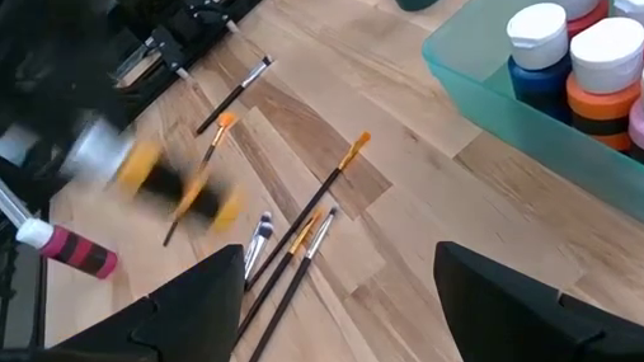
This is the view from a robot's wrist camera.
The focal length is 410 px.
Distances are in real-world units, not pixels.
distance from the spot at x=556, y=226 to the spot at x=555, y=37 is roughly 4 inches
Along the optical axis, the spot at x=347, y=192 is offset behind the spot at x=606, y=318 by 11 inches.
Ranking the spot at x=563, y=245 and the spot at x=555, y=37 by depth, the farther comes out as the spot at x=563, y=245.
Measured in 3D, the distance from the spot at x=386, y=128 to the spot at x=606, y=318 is 12 inches.
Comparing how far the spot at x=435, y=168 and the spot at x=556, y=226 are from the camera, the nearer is the spot at x=556, y=226.
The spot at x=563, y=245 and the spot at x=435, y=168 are 4 inches apart.
